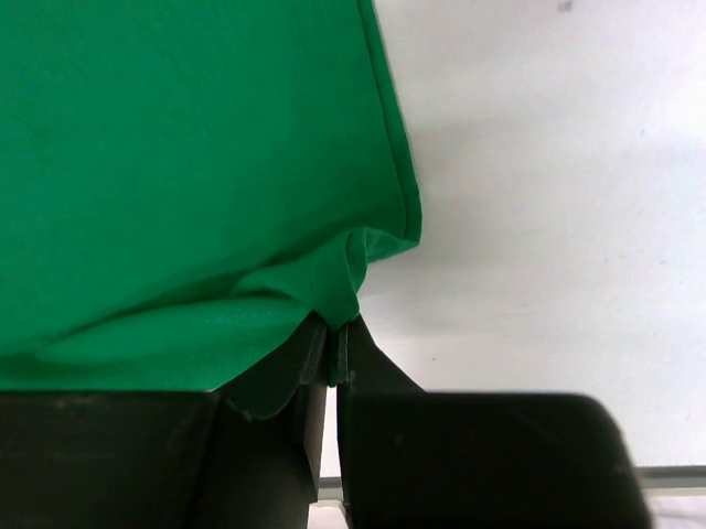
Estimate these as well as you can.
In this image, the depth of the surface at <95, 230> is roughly 19.3 centimeters.
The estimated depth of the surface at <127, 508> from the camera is 2.9 centimeters.
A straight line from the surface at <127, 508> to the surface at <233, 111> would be 15.3 centimeters long.
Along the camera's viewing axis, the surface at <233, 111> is 15.9 centimeters out.
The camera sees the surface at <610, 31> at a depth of 13.8 centimeters.
